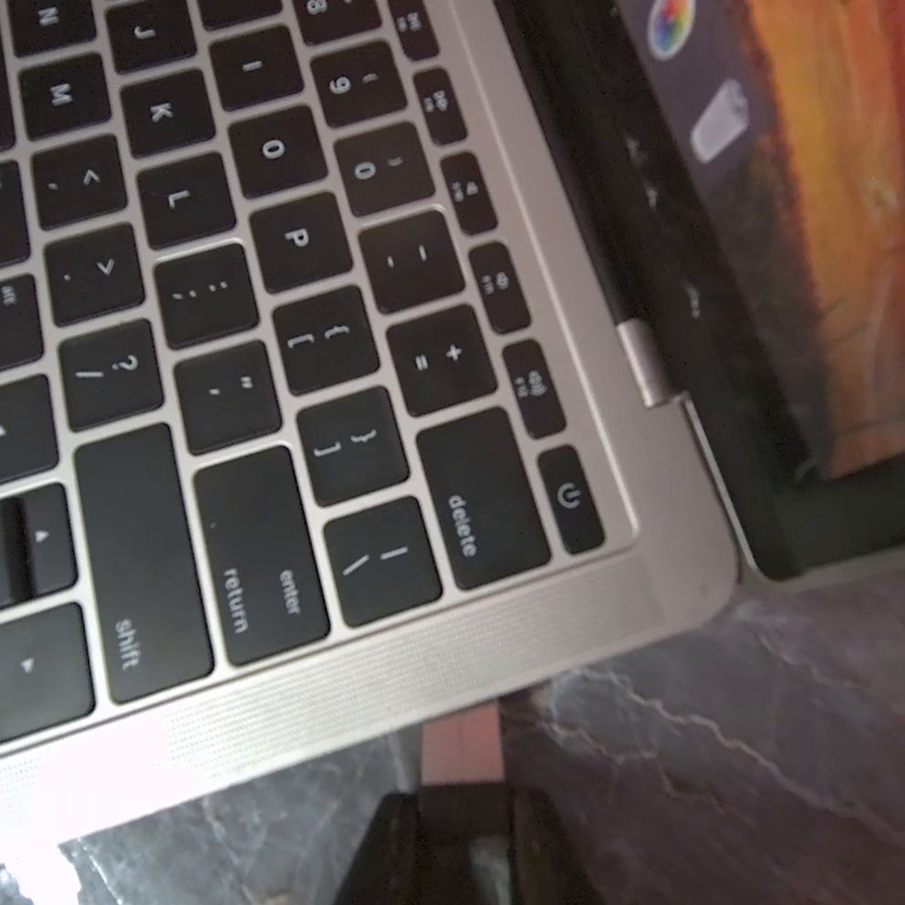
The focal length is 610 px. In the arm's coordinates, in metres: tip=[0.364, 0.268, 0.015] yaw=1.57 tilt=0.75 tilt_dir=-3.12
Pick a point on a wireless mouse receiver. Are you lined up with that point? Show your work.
Wireless mouse receiver: at (462, 745)
Where the gripper would land if it went straight down: (459, 828)
Error right in the picture ≈ 0.001 m
Error up in the picture ≈ 0.011 m
Picture right, in the arm's axes = (cos(yaw), sin(yaw)) = (cos(1.57), sin(1.57)) = (0.001, 1.000)
Picture up, in the arm's axes = (-sin(yaw), cos(yaw)) = (-1.000, 0.001)
Move = error right × picture right + error up × picture up = 0.001 × (0.001, 1.000) + 0.011 × (-1.000, 0.001) = (-0.011, 0.001) m
Goal = tip + move = (0.364, 0.268) + (-0.011, 0.001) = (0.353, 0.269) m
Length of the move = √((-0.011)² + 0.001²) = 0.011 m
Lined up (within 0.02 m)? 0.011 < 0.02, so yes
